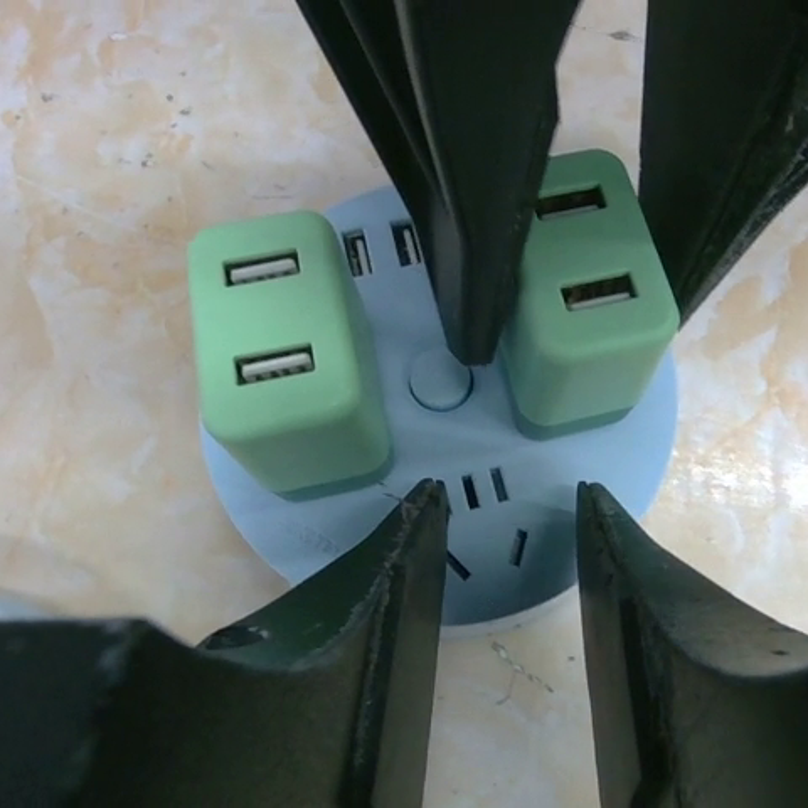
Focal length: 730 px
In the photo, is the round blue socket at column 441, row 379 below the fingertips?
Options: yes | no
no
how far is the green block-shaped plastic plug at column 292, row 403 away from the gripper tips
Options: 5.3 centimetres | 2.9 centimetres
5.3 centimetres
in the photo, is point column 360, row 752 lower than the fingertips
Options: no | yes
yes
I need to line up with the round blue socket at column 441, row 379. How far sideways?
left: 1.5 centimetres
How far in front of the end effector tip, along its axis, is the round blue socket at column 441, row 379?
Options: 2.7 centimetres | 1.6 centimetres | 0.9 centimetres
2.7 centimetres
